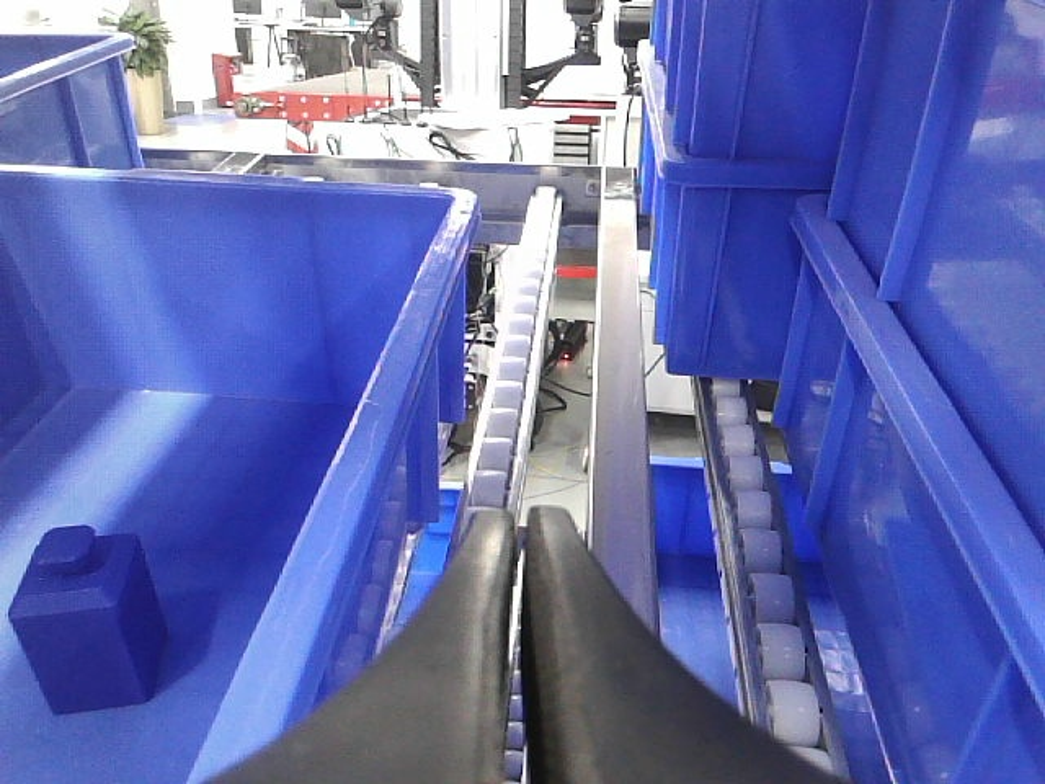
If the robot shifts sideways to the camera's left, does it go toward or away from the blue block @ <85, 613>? toward
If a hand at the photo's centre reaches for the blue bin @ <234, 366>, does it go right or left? left
